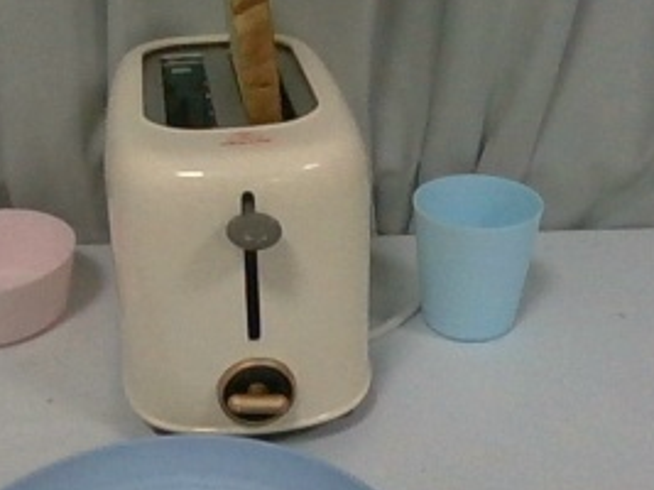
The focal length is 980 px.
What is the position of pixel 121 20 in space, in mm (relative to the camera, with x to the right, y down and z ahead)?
(-130, -140, 611)

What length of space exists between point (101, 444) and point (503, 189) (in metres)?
0.294

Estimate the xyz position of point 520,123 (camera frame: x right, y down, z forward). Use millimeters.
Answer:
(130, -81, 677)

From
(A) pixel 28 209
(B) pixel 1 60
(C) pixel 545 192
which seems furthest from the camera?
(C) pixel 545 192

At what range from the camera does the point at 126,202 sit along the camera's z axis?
0.456 m

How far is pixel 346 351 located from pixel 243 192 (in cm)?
11.2

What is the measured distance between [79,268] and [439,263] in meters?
0.267

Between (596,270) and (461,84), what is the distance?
0.552 ft

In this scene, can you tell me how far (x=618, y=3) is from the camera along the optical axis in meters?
0.641

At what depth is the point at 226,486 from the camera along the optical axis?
1.585ft

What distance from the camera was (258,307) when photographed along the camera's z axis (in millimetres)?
468

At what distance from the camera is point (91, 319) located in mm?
633

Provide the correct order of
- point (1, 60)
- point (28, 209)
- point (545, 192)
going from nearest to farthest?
point (1, 60), point (28, 209), point (545, 192)

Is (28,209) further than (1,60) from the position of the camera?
Yes

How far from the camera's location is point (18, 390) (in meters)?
0.562

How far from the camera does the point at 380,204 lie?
71.3cm

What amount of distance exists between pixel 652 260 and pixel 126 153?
0.424 m

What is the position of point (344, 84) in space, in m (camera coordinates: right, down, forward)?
(0.010, -0.102, 0.632)

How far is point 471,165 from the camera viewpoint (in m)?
0.693

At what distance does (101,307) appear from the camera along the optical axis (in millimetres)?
649

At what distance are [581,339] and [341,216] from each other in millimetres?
233
